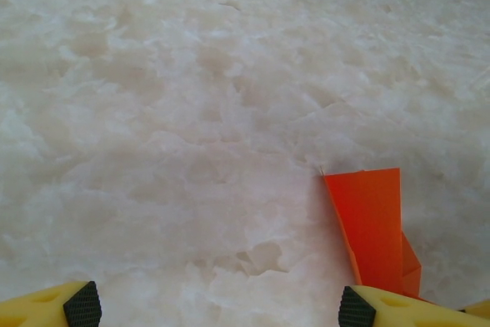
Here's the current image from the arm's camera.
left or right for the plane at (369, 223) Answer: Relative to the gripper, the plane at (369, 223) is on the right.
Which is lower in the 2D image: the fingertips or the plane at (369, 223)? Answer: In the 2D image, the fingertips appear lower than the plane at (369, 223).
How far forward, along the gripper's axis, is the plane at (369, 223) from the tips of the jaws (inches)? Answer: For the fingertips to be even with the plane at (369, 223), the arm must advance 6 inches.
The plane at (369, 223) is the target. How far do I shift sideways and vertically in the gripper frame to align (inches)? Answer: The sideways and vertical offset from the gripper's axis to the plane at (369, 223) is 5 inches right and 3 inches down.
